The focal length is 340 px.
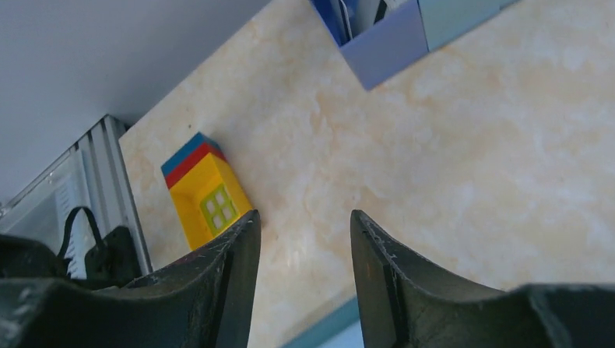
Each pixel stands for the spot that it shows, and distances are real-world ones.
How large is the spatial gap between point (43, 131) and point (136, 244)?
26.4 cm

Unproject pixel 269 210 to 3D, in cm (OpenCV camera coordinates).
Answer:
(-3.8, 3.7, 34.4)

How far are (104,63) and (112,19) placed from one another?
67 mm

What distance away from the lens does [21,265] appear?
0.279 metres

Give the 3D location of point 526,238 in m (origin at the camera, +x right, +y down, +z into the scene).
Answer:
(0.159, 0.047, 0.238)

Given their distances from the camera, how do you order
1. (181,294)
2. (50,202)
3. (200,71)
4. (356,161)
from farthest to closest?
(50,202)
(200,71)
(356,161)
(181,294)

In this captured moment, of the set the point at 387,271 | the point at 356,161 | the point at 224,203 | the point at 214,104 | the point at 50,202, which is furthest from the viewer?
the point at 50,202

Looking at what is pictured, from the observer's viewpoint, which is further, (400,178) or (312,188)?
(312,188)

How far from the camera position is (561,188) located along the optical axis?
9.41 inches

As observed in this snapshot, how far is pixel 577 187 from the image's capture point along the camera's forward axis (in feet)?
0.773

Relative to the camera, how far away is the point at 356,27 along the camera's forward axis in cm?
32.6

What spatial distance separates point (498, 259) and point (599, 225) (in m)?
0.068

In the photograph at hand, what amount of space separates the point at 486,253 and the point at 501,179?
0.194 ft

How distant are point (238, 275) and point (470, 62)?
0.972 ft

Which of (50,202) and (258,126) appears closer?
(258,126)

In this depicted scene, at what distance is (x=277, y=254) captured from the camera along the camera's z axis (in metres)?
0.323

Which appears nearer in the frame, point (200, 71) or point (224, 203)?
point (224, 203)

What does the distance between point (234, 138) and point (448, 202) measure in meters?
0.247

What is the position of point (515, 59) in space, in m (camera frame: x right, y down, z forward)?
(0.181, -0.100, 0.286)

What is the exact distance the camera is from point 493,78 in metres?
0.289

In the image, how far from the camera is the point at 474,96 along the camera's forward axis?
11.45 inches

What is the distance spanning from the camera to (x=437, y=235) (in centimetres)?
26.6

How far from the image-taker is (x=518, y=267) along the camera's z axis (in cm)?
23.5
